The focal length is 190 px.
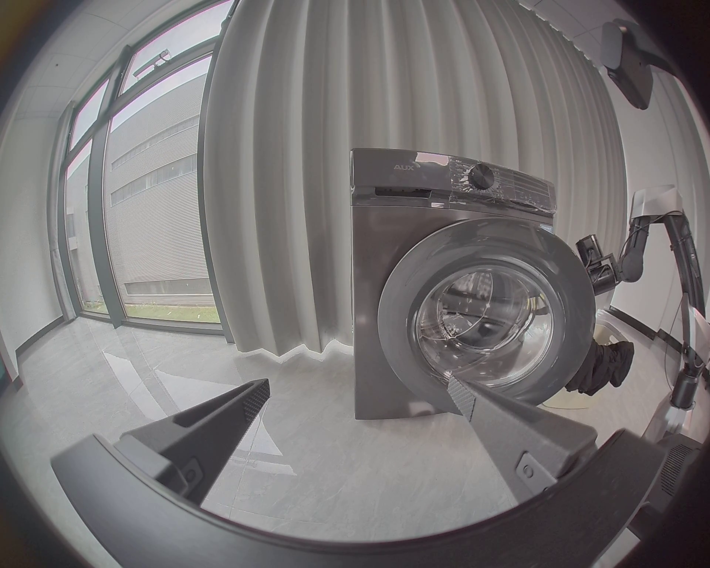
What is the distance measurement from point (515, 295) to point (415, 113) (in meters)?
0.891

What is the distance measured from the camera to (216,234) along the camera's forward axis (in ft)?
2.506

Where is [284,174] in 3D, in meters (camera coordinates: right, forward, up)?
(-0.305, 0.745, 0.481)

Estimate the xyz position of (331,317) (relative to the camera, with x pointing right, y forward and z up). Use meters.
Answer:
(-0.120, 0.987, -0.175)

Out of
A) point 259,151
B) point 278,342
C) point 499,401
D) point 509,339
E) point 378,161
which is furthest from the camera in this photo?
point 278,342

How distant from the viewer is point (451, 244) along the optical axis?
1.267 ft

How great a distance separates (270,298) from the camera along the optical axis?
0.861 meters

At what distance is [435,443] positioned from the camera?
1.688ft

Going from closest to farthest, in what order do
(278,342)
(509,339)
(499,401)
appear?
(499,401) → (509,339) → (278,342)

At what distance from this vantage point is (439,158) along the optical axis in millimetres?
354

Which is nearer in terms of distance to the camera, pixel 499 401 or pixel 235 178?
pixel 499 401

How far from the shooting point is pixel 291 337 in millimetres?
986

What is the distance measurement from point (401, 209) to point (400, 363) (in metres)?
0.380

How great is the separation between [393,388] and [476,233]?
498 mm

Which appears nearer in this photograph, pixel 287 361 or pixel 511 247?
pixel 511 247

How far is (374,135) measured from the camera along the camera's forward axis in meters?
0.708

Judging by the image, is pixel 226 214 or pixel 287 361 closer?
pixel 226 214

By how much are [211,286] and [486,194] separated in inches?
50.30

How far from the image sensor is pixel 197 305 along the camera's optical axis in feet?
3.871

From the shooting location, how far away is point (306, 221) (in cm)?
76.2

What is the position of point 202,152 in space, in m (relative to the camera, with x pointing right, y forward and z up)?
(-0.755, 0.684, 0.658)

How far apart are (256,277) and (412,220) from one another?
735 millimetres

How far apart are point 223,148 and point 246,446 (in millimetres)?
1216
